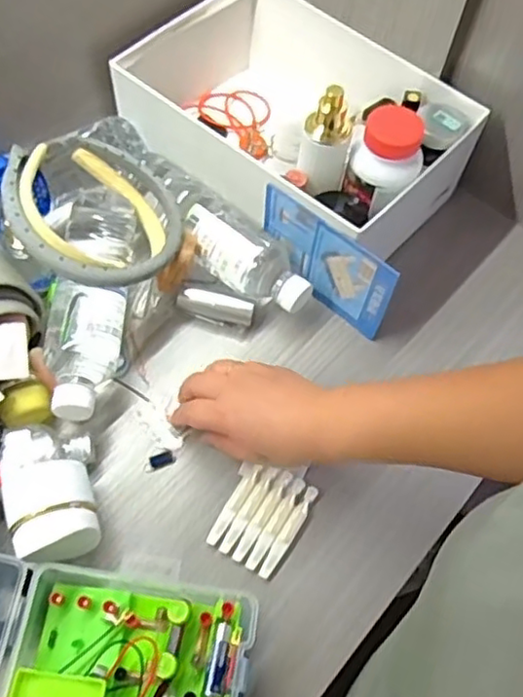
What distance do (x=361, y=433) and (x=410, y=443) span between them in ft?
0.110

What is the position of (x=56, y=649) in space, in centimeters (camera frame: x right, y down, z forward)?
(-14.3, 21.1, 45.7)

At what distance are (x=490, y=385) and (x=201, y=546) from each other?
24.9 cm

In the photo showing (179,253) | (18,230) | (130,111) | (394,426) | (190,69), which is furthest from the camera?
(190,69)

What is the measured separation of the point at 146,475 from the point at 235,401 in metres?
0.112

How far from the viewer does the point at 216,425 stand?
49.6cm

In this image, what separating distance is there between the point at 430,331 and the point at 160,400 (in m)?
0.264

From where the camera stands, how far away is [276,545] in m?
0.512

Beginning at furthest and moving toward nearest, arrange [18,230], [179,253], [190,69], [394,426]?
[190,69], [179,253], [18,230], [394,426]

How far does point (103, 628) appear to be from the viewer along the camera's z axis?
46.1 centimetres

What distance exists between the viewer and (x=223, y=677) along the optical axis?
0.447 metres

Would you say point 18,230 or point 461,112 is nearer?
point 18,230

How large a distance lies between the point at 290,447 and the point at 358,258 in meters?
0.173

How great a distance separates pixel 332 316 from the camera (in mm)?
618

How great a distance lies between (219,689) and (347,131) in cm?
45.6

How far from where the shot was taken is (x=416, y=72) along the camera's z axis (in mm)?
636

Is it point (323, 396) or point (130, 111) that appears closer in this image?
point (323, 396)

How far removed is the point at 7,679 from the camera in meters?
0.433

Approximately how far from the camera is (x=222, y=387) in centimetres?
49.8

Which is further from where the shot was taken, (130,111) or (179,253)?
(130,111)

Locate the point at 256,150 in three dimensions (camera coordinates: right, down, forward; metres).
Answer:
(-0.005, -0.214, 0.716)

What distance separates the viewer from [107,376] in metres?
0.581

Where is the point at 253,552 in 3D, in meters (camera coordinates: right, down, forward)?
(-0.006, 0.158, 0.509)
